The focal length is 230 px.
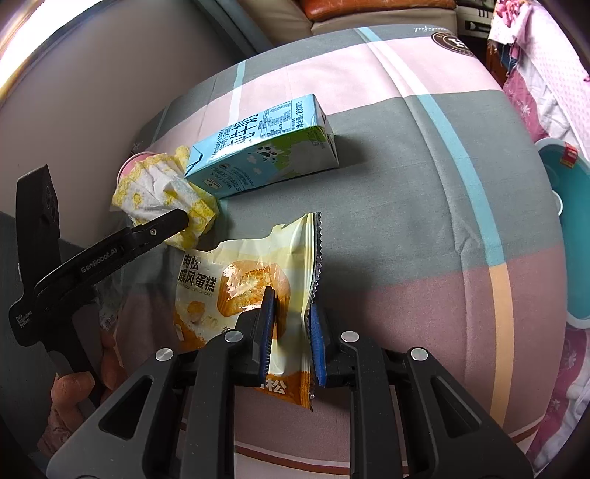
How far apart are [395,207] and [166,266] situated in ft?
0.75

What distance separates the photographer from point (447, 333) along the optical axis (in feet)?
0.34

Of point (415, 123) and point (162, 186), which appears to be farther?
point (162, 186)

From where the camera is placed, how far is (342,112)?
18.3 centimetres

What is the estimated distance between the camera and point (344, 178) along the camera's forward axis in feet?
0.54

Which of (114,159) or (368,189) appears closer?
(368,189)

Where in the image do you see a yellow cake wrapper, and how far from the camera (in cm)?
[251,280], 13.4 cm

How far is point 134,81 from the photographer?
1.245 ft

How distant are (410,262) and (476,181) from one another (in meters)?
0.08

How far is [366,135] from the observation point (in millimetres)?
166

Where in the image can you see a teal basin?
(568, 236)

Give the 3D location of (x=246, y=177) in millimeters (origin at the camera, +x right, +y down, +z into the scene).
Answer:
(-37, -50, 180)

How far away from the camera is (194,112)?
310 millimetres

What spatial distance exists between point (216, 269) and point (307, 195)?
0.287 feet

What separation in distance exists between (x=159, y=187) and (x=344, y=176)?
0.16 m

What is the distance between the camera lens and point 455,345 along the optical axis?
9.8cm

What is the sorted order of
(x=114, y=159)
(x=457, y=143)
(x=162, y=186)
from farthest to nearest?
(x=114, y=159) → (x=162, y=186) → (x=457, y=143)

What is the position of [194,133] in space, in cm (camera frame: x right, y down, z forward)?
(-14.2, -15.2, 28.3)

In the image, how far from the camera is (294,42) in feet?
0.88

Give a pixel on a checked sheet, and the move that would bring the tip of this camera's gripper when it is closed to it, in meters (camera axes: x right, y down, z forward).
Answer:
(424, 155), offset (0.098, -0.098, 0.011)
